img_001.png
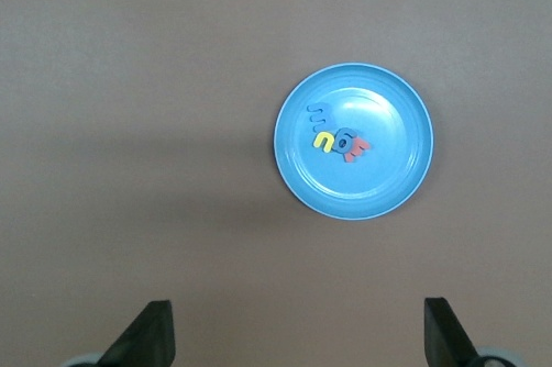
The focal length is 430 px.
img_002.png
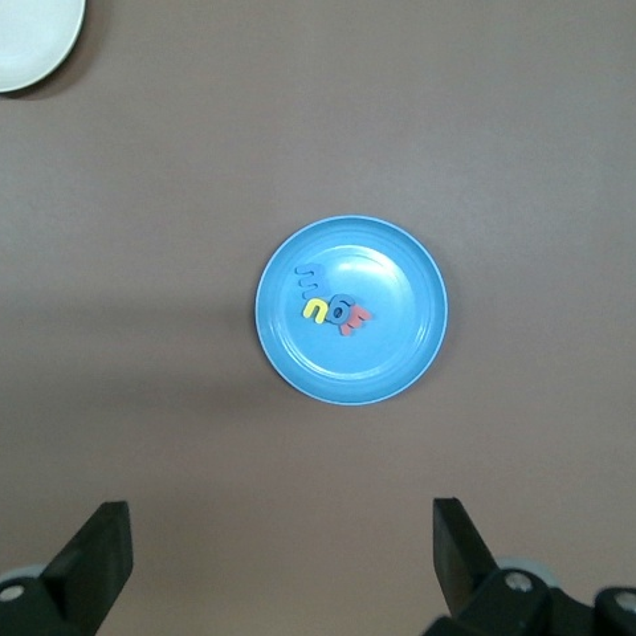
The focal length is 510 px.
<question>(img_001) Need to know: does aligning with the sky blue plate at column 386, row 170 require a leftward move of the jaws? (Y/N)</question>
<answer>N</answer>
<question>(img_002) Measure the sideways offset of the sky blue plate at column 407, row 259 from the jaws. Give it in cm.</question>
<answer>Right by 10.8 centimetres</answer>
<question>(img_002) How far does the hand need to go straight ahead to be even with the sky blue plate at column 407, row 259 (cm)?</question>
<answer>38.1 centimetres</answer>
